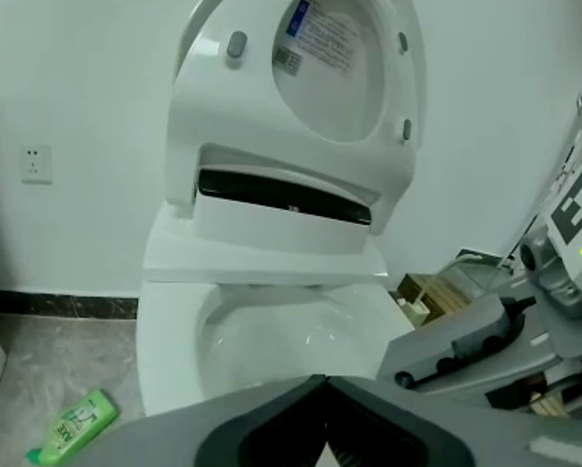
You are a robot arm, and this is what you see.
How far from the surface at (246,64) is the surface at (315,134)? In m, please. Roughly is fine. 0.12
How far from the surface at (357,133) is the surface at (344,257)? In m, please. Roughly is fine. 0.22
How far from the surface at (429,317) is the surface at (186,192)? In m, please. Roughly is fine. 0.97
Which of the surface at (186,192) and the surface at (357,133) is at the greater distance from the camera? surface at (357,133)
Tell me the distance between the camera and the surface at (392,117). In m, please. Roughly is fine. 0.35
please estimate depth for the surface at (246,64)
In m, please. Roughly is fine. 0.25
